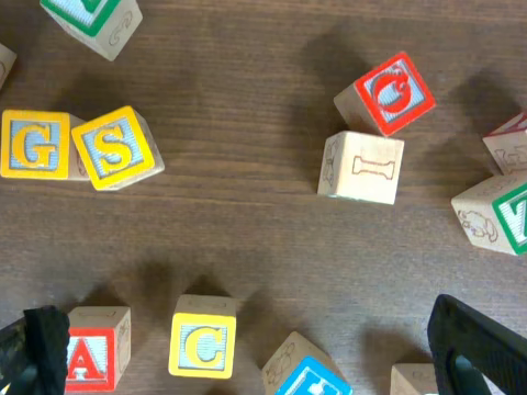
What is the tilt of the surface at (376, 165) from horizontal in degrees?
2 deg

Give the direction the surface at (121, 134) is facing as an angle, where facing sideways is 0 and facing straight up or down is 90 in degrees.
87 deg

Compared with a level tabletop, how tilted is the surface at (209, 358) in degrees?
1 deg

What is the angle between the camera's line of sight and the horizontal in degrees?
83 deg

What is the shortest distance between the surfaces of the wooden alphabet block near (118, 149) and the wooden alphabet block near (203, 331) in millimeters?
61 mm

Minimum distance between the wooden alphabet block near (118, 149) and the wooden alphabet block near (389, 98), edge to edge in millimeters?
94 mm

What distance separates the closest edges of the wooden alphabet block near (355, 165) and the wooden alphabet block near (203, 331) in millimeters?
70 mm

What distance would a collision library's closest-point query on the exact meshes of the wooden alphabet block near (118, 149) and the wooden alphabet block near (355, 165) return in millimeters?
80 mm

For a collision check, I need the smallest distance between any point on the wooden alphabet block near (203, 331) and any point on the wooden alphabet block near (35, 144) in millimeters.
75 mm

